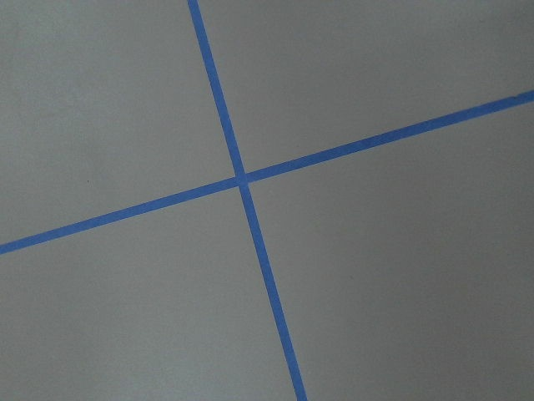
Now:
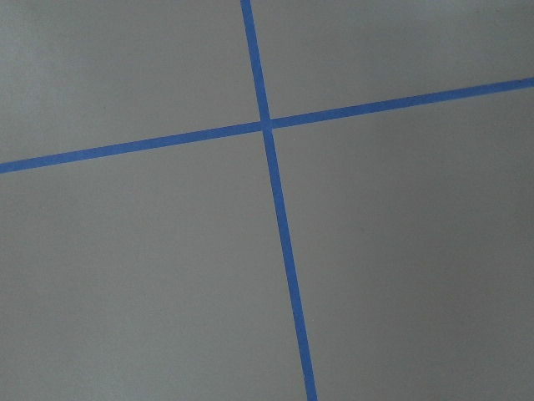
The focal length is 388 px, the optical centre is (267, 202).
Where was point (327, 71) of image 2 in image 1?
[297, 116]
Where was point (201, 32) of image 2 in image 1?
[168, 95]
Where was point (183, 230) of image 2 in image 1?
[173, 291]
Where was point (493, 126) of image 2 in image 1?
[486, 152]
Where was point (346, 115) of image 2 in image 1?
[322, 160]
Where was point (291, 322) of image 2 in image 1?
[287, 375]
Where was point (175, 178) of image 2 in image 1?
[160, 242]
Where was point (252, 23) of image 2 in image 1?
[216, 78]
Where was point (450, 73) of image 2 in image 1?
[432, 99]
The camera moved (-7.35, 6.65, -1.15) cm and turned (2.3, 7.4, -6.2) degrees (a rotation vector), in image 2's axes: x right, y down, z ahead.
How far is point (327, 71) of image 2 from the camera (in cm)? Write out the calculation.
Match in image 1: (297, 116)
Lens distortion: small
Without the rotation = (297, 116) rotated by (-2.3, -7.4, 6.2) degrees = (255, 133)
Shift in x = 255 - 327 = -72 px
Pixels from centre = 255 - 267 = -12 px
Depth = (focal length · move right - pixels from centre · move ahead) / shift = (388 · (-7.35) - (-12) · (-1.15)) / (-72) = (-2851.8 - 13.8) / (-72) = -2865.6 / (-72) = 39.8 cm
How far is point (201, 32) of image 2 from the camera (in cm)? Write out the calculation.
Match in image 1: (168, 95)
Lens distortion: small
Without the rotation = (168, 95) rotated by (-2.3, -7.4, 6.2) degrees = (126, 95)
Shift in x = 126 - 201 = -75 px
Pixels from centre = 126 - 267 = -141 px
Depth = (focal length · move right - pixels from centre · move ahead) / shift = (388 · (-7.35) - (-141) · (-1.15)) / (-75) = (-2851.8 - 162.15) / (-75) = -3013.95 / (-75) = 40.2 cm
